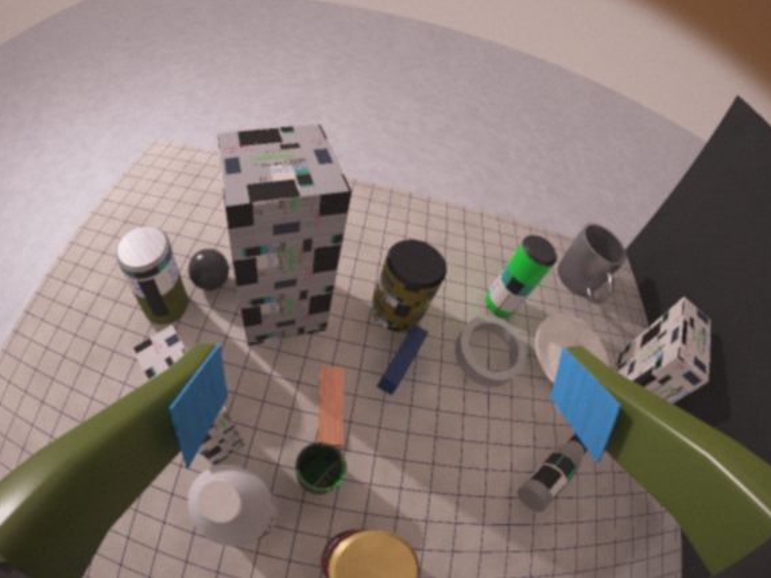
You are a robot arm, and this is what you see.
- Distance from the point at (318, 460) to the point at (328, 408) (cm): 6.3
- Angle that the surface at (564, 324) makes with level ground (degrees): 30
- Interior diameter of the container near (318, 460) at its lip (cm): 4.4
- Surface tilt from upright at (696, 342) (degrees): 90
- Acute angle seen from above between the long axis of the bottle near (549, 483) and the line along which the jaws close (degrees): 36
